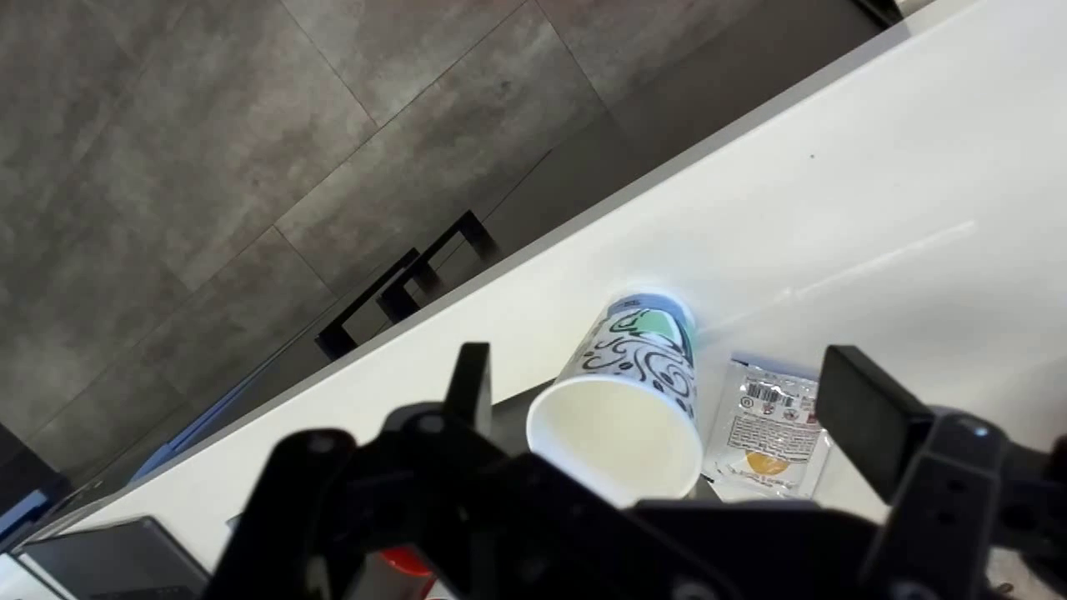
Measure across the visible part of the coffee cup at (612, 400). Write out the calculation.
Actual span ≈ 8.0 cm
Edges: (532, 405), (695, 395)
Span in pixels = √((695 − 532)² + (405 − 395)²) = 163 px
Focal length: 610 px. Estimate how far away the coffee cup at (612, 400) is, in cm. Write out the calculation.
Distance = focal length × actual span ÷ span in pixels = 610 × 8.0 ÷ 163 = 29.9 cm
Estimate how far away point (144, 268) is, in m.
1.76
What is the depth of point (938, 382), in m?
0.35
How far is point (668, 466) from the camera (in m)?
0.30
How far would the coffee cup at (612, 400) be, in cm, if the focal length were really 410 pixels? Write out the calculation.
Distance = focal length × actual span ÷ span in pixels = 410 × 8.0 ÷ 163 = 20.1 cm
